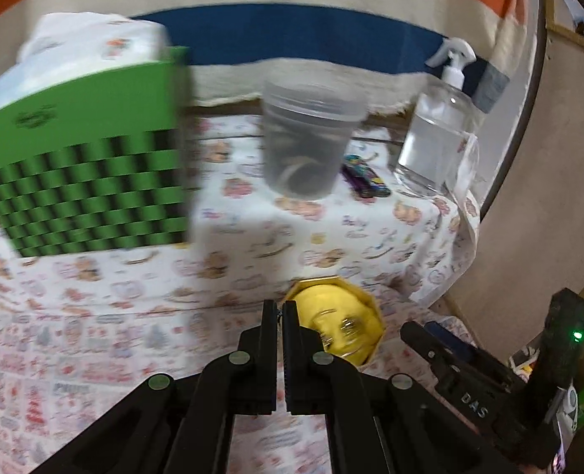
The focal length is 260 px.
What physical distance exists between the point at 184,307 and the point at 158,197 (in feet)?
0.576

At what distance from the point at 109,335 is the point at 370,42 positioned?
0.430m

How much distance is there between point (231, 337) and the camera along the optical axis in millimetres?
270

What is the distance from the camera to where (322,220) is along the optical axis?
0.788 feet

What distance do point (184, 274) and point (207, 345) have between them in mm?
89

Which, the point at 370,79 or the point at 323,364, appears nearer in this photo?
the point at 323,364

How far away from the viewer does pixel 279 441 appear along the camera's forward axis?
0.625ft

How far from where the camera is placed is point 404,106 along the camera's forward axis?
0.260m

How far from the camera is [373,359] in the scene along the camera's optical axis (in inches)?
10.60

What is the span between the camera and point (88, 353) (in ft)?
0.671

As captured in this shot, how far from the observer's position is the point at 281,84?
17.9 cm

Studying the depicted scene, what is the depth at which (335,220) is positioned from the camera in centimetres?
24.4

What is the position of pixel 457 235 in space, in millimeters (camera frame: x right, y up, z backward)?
(266, 3, -350)

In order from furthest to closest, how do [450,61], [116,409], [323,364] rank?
1. [450,61]
2. [323,364]
3. [116,409]

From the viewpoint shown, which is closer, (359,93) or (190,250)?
(190,250)

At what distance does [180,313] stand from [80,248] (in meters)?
0.154

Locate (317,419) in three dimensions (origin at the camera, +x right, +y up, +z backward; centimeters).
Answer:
(2.9, -18.5, -21.3)

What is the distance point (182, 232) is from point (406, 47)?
287 mm

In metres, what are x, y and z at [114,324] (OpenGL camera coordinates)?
(-0.213, -0.106, -0.243)

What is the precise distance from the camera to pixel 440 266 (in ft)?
1.326

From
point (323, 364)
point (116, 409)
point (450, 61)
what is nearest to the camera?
point (116, 409)

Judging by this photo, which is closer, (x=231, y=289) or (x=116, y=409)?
(x=116, y=409)

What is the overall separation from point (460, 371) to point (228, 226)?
21.1 centimetres
